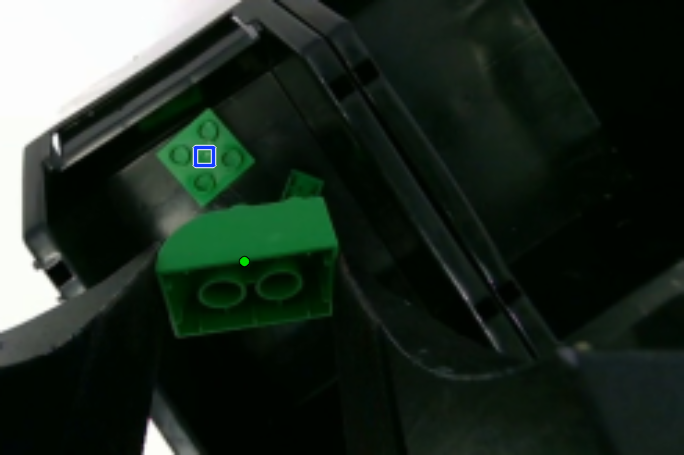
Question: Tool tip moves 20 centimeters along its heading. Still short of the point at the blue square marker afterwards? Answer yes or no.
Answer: No.

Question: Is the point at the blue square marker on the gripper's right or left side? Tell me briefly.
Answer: I'd say left.

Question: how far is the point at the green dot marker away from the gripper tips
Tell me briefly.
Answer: About 1.7 centimeters.

